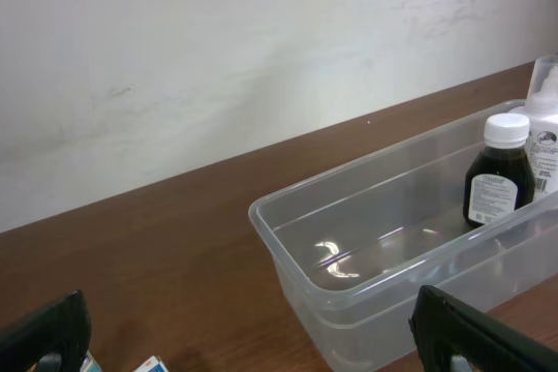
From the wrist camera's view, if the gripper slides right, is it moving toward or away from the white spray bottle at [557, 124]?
toward
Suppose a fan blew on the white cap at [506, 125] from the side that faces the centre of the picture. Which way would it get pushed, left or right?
right
